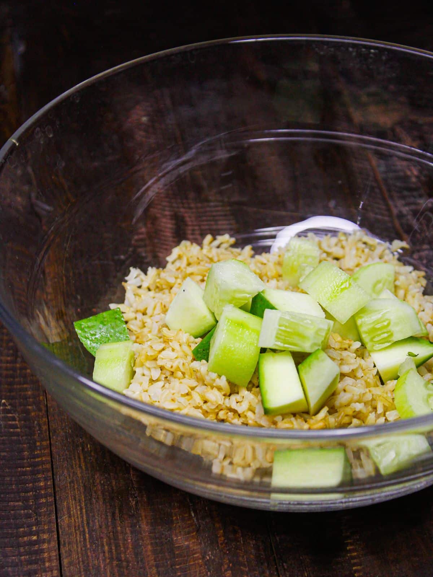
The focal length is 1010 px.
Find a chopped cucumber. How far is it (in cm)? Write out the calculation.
Pixel: (235, 346)
Opposite edges: (232, 382), (238, 308)
Size in pixels = √((238 − 232)² + (382 − 308)²) = 74 px
True size ≈ 2.4 cm
Distance from the camera = focal length × true size / size in pixels = 1010 × 2.4 / 74 = 32.8 cm
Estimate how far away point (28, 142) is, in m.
0.370
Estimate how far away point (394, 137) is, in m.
0.424
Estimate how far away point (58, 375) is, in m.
0.299
